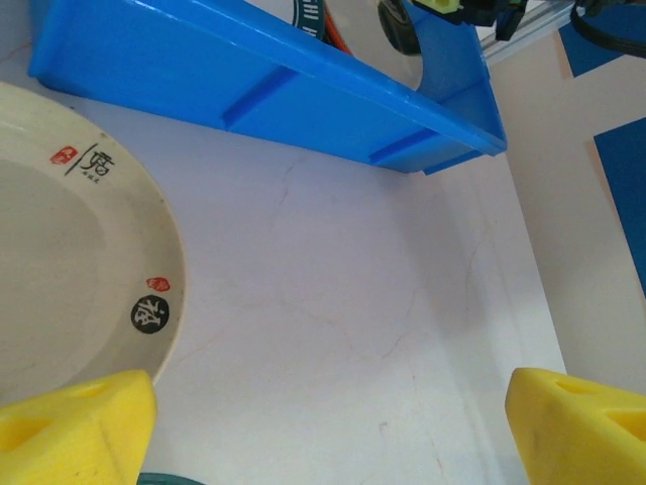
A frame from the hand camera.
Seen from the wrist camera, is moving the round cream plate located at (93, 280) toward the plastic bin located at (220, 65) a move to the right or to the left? Right.
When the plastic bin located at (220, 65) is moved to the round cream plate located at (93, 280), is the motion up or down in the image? Down.
